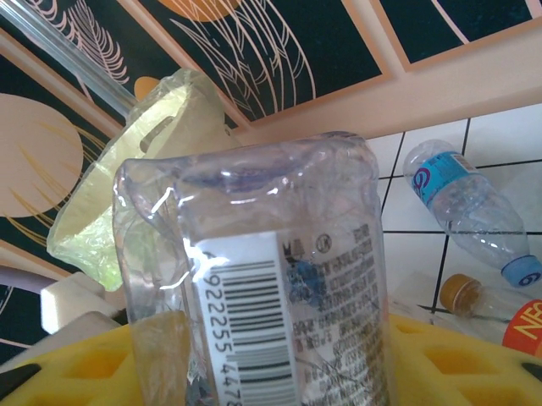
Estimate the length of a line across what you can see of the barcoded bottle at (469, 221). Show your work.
True size ≈ 6.5 cm
Edge pixels: (452, 238), (498, 194)
Size in pixels = √((498 − 452)² + (238 − 194)²) = 64 px
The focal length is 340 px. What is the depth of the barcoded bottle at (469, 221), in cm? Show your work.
Depth = focal length × true size ÷ size in pixels = 340 × 6.5 ÷ 64 = 34.5 cm
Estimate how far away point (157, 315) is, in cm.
6.5
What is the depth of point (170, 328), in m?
0.064
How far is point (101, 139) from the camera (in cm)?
78.7
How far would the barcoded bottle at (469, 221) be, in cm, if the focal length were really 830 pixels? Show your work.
Depth = focal length × true size ÷ size in pixels = 830 × 6.5 ÷ 64 = 84.3 cm
